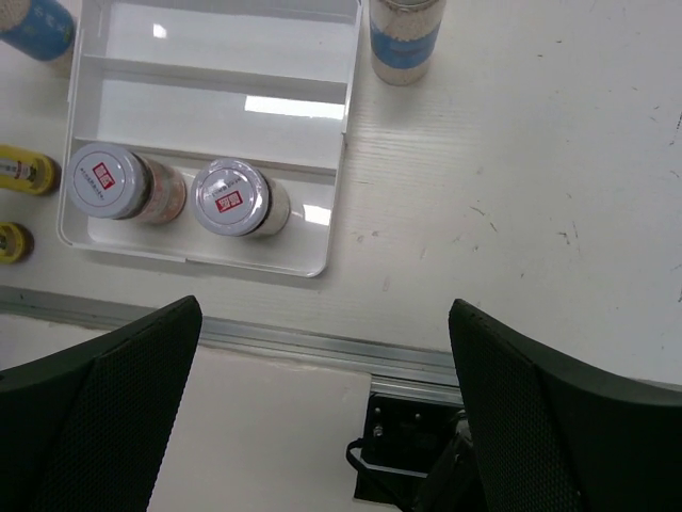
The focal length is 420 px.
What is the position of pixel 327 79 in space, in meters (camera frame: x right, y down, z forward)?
(-0.014, -0.181, 0.413)

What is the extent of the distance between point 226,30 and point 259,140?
0.386ft

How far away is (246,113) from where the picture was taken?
41.9cm

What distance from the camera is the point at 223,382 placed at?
42.7 cm

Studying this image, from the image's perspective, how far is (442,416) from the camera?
406mm

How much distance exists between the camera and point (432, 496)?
0.295 meters

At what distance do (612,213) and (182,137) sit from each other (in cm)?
43.1

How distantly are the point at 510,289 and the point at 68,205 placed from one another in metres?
0.446

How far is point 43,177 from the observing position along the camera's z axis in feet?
1.382

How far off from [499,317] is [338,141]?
0.234 meters

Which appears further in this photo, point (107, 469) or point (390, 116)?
point (390, 116)

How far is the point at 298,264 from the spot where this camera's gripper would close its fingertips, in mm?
274

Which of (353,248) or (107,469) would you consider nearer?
(107,469)

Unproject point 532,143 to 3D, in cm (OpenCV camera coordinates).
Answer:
(18.5, -11.5, 40.1)

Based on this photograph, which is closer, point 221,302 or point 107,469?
point 107,469

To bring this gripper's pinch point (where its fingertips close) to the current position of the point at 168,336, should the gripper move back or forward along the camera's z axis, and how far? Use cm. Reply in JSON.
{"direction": "back", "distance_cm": 2.4}

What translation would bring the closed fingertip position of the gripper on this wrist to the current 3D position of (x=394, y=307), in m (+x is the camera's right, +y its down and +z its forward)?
(0.059, 0.028, 0.266)

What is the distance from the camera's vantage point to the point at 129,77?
1.404 feet

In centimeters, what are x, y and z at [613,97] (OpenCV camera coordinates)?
(25.9, -15.7, 39.3)

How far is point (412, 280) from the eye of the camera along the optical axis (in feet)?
1.357

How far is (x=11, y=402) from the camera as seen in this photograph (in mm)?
66

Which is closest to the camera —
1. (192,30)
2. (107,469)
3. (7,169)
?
(107,469)

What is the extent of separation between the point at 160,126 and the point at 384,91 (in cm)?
23.1

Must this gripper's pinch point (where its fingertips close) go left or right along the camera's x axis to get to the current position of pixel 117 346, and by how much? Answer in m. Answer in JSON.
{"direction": "left", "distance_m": 0.047}

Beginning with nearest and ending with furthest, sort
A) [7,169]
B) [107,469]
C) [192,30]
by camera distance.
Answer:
[107,469] < [7,169] < [192,30]

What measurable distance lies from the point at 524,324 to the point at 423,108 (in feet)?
0.767

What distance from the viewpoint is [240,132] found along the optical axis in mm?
421
